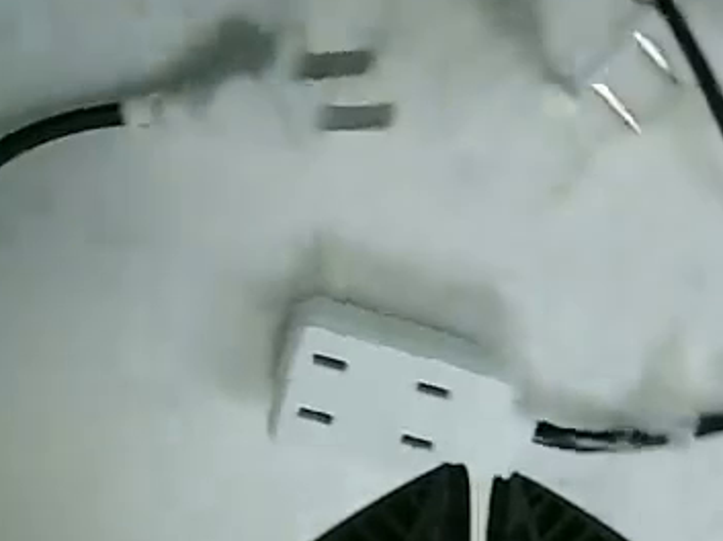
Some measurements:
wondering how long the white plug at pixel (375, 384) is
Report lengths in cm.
5 cm end to end.
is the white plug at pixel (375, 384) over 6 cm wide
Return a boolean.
False
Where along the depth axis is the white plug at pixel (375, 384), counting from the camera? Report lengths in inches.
Looks like 8 in.
